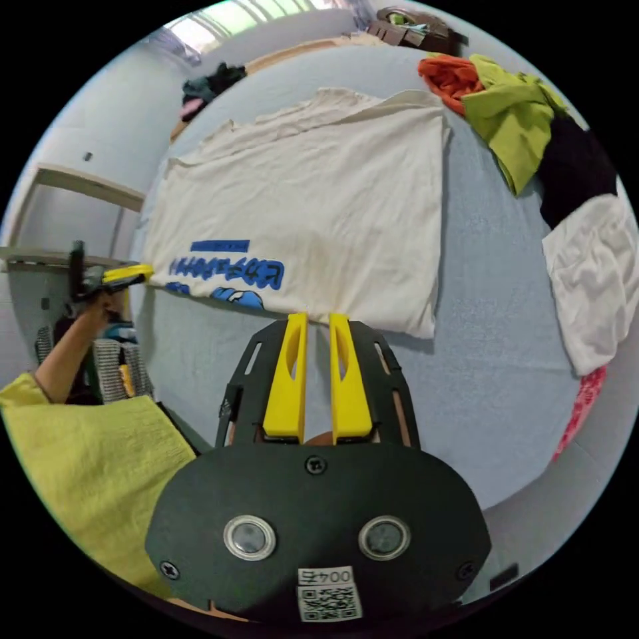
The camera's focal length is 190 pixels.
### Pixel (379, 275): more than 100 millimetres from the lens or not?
Yep

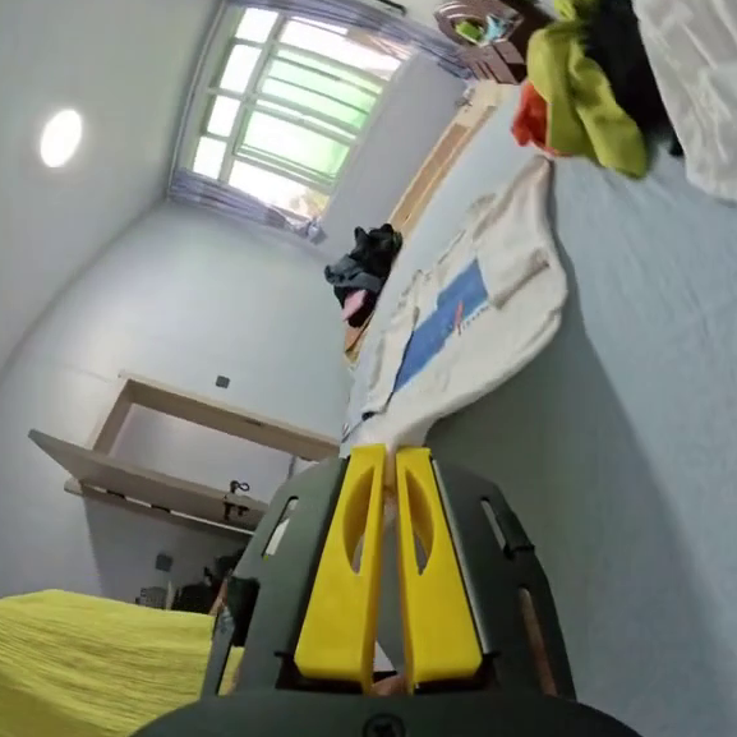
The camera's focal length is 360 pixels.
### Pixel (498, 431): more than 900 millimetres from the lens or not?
Nope

